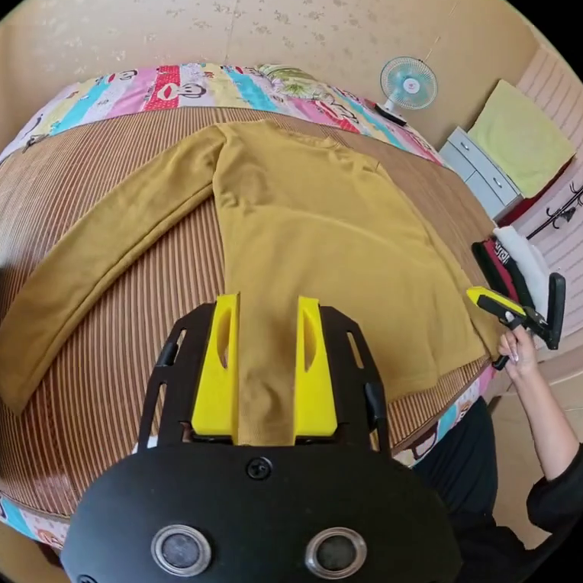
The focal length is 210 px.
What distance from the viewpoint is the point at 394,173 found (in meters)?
0.794

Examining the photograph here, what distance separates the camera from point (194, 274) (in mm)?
318

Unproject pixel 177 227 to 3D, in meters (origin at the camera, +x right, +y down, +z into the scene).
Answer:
(-0.203, -0.119, 0.346)

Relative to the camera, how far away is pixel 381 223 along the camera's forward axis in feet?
1.654

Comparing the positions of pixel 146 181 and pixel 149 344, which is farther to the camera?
pixel 146 181

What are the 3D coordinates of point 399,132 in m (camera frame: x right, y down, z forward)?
(0.815, -1.157, 1.234)

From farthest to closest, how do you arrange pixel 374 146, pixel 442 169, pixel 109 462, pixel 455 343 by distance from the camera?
pixel 442 169
pixel 374 146
pixel 455 343
pixel 109 462

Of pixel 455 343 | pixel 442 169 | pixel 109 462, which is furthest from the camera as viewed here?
pixel 442 169

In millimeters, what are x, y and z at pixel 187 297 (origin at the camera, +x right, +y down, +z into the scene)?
(-154, 9, 297)

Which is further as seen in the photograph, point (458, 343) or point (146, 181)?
point (458, 343)

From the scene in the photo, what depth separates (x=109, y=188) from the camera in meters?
0.336

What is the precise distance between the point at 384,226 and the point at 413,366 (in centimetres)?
33.2

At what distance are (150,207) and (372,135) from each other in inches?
46.23

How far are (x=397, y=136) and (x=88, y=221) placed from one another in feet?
5.440

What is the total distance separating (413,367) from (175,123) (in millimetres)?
913

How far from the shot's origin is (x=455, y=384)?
0.392 m

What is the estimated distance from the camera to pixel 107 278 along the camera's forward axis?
254 millimetres

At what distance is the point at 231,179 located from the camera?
0.387 metres

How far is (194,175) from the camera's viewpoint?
378 mm

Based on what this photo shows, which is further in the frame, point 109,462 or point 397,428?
point 397,428

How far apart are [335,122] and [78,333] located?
49.62 inches

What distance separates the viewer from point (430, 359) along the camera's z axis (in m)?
0.380

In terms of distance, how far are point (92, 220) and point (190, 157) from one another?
0.243 meters
